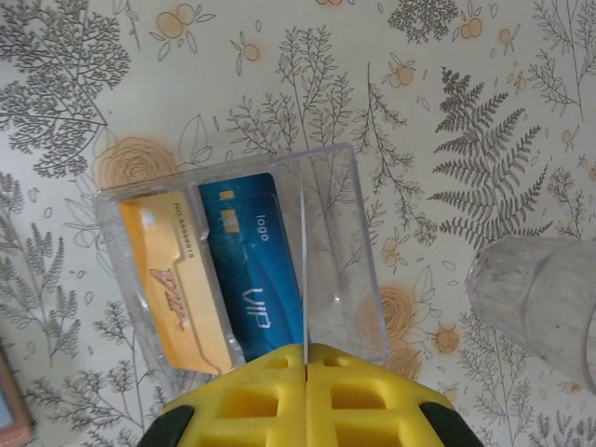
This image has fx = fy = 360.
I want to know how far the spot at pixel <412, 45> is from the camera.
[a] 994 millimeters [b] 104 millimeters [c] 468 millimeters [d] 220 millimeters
d

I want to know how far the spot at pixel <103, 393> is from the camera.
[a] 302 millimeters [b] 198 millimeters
b

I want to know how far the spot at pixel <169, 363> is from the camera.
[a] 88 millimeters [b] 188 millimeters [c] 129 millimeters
b

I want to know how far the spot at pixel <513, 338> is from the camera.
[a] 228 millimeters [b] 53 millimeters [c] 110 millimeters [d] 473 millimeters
a

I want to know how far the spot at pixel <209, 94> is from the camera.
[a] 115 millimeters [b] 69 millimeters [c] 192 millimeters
c

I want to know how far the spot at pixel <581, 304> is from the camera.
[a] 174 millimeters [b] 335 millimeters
a

